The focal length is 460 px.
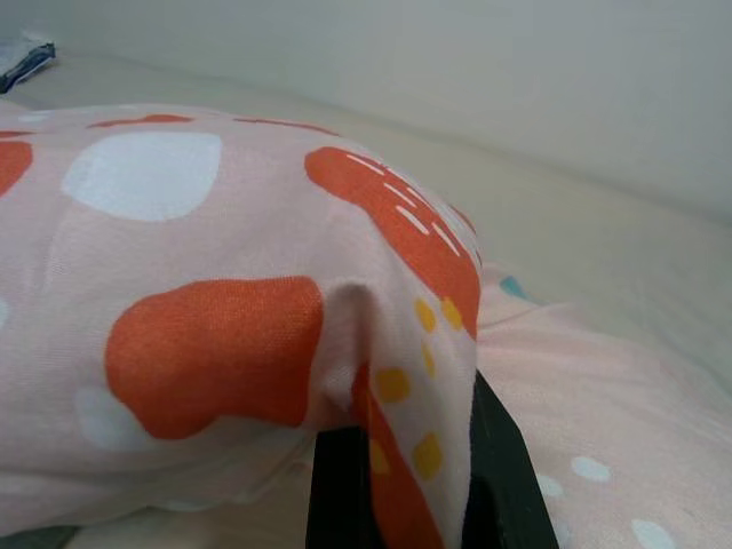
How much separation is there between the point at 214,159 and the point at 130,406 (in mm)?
40

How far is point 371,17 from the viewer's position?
80.9cm

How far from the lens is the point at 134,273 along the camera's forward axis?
66 mm

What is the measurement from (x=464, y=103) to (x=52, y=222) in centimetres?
88.2

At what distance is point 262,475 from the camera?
9.0 centimetres

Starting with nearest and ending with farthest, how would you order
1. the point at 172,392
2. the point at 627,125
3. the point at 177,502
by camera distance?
the point at 172,392
the point at 177,502
the point at 627,125

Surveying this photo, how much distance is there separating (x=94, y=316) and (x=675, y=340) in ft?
2.46

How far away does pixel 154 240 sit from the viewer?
6.8 cm

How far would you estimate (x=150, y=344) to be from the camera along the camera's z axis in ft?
0.20

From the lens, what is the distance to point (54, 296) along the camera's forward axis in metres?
0.07

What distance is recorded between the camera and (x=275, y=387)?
0.06 m

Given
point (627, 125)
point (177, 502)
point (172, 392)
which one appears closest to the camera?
point (172, 392)

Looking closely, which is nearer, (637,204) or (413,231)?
(413,231)

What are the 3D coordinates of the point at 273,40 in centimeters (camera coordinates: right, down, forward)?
(-17.3, -42.2, 86.5)

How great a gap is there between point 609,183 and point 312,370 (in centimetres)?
98.9

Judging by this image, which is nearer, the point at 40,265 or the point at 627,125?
the point at 40,265

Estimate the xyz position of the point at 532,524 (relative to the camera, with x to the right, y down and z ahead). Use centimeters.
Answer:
(2.2, 3.4, 6.2)

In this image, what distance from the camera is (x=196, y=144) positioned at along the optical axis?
8.0cm

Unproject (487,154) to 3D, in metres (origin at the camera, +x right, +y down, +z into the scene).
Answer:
(0.234, -0.221, 0.910)

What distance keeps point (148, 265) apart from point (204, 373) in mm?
18

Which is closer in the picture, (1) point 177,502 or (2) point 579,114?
(1) point 177,502

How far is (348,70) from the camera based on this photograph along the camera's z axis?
87.3 cm

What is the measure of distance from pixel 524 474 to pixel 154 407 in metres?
0.05
